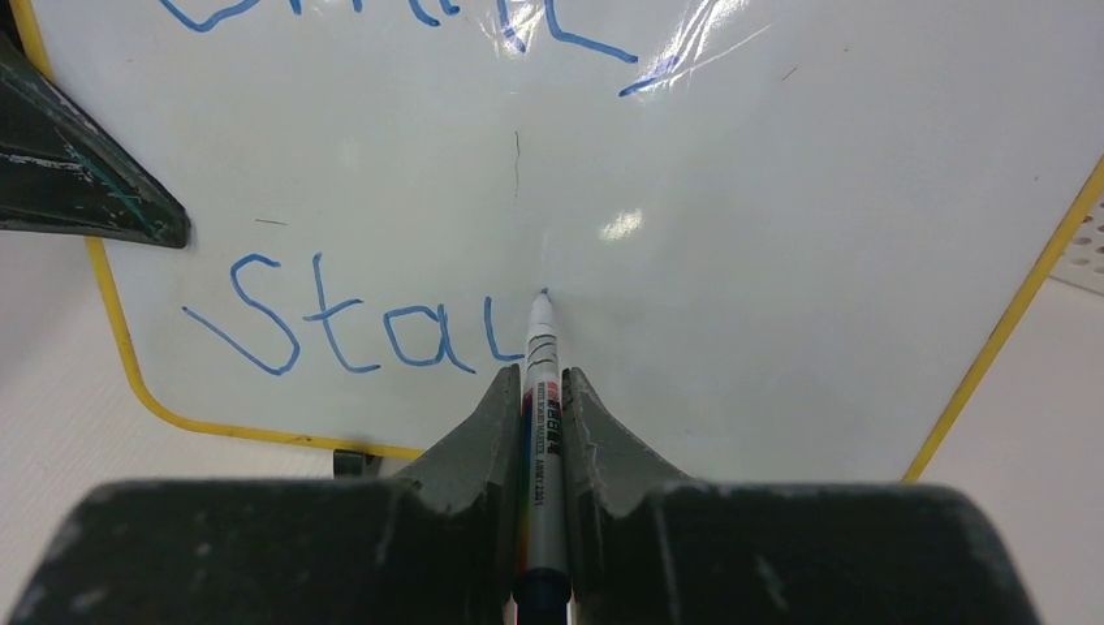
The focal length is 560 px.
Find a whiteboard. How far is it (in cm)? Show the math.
Pixel: (776, 176)
Edge pixels: (193, 239), (1049, 239)
Apparent size = 1049 - 193 = 856 px
Real size ≈ 30.4 cm
Depth = focal length × real size / apparent size = 560 × 30.4 / 856 = 19.9 cm
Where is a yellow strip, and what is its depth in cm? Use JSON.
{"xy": [258, 435], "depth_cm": 25.5}
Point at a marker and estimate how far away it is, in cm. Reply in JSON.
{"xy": [542, 586], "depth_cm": 8.2}
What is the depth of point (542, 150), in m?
0.18
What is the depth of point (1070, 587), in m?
0.29
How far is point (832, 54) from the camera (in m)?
0.17
